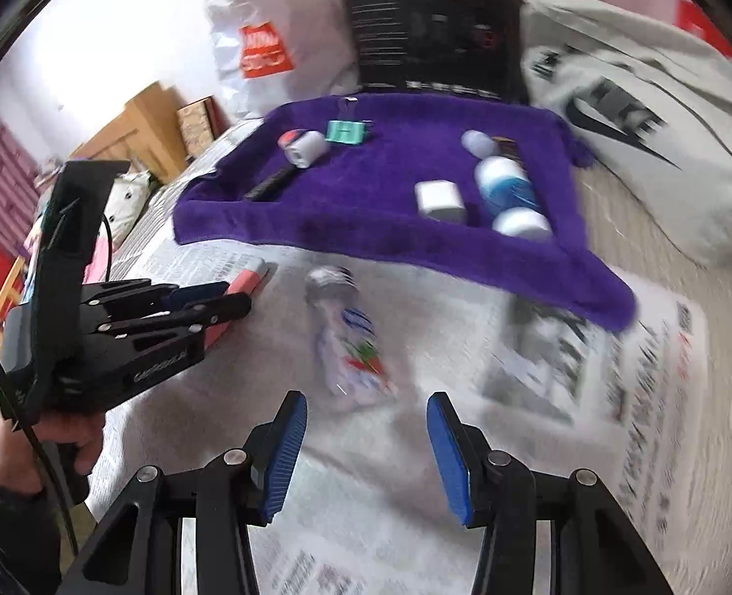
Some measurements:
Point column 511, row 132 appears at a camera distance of 25.9 centimetres.
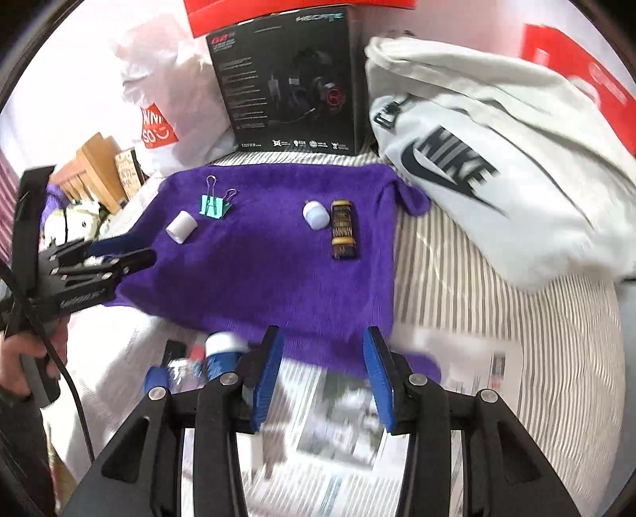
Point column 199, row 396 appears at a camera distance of 6.3 centimetres.
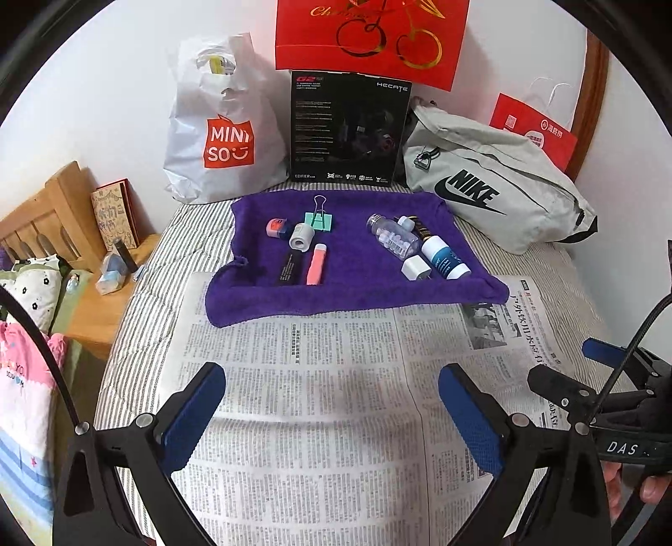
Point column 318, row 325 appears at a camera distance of 29.6 centimetres.
